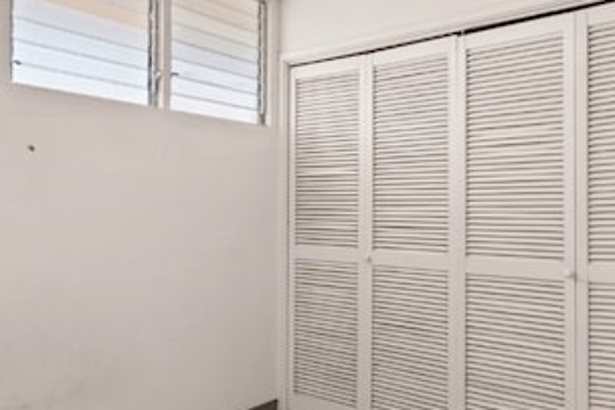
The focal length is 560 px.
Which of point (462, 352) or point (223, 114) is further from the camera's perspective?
point (223, 114)

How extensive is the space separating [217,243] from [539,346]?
1730 millimetres

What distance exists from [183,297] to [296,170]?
3.49 feet

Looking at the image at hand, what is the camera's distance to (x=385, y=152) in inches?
122

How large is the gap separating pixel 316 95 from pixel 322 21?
433 mm

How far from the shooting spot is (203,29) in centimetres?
321

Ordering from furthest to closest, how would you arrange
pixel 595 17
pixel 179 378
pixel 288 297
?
1. pixel 288 297
2. pixel 179 378
3. pixel 595 17

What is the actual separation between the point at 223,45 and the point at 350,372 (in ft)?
6.68

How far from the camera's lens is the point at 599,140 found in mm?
2389

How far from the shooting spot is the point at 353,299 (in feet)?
10.5

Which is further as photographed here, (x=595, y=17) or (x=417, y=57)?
(x=417, y=57)

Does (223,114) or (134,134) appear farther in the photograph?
(223,114)

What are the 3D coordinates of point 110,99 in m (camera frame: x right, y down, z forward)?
(-0.91, -0.49, 2.68)

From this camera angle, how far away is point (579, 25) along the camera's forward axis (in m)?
2.45

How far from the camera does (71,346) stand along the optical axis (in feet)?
8.20

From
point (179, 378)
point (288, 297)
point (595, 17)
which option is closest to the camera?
point (595, 17)

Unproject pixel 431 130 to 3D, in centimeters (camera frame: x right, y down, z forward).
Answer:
(65, -39, 291)

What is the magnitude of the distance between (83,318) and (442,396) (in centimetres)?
178

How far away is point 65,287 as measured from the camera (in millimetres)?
2486

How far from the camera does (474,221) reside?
108 inches

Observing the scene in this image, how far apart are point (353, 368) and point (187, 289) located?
1041 millimetres

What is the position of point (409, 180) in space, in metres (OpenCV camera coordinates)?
(0.55, -0.13, 2.99)

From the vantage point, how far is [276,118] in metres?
3.54
